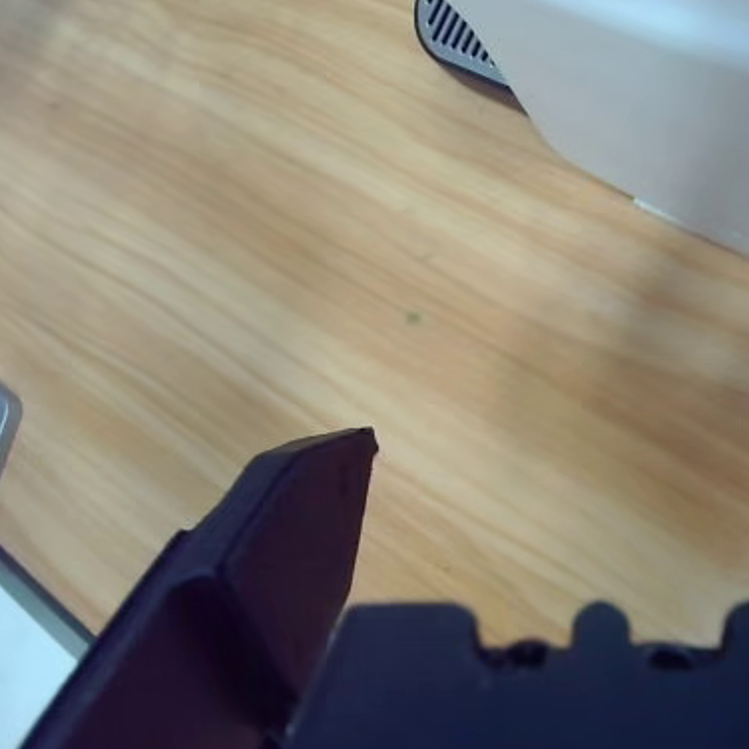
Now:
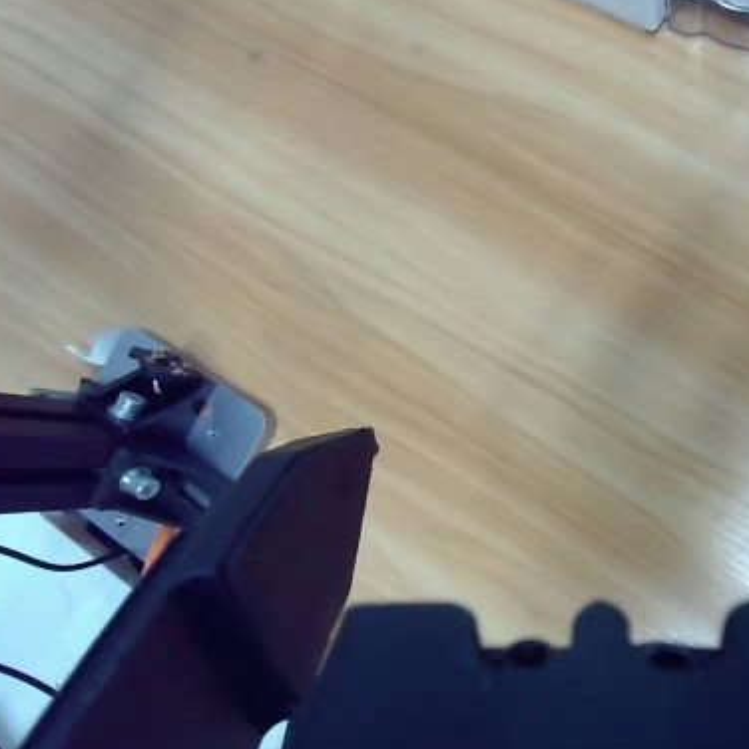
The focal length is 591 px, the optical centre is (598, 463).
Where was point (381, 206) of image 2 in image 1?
[560, 492]
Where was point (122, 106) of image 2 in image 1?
[270, 362]
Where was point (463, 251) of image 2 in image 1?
[655, 549]
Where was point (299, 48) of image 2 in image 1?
[462, 312]
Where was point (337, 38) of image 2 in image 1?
[503, 303]
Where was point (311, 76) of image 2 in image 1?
[476, 344]
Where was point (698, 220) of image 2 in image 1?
out of view
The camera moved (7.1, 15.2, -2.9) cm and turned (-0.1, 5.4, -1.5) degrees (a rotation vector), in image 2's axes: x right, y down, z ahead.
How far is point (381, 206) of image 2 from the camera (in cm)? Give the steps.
In image 1: (560, 492)
Lens distortion: small
Without the rotation = (560, 492) rotated by (0.1, -5.4, 1.5) degrees = (503, 490)
Parallax in y = 490 - 206 = 284 px
Pixels from centre = 490 - 463 = 27 px
Depth = (focal length * move down - pixels from centre * move ahead) / parallax = (591 * 15.2 - 27 * (-2.9)) / 284 = (8983.2 - (-78.3)) / 284 = 9061.5 / 284 = 31.9 cm
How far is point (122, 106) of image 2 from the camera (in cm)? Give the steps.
In image 1: (270, 362)
Lens distortion: too large to triangulate
Estimated depth ~ 34.9 cm
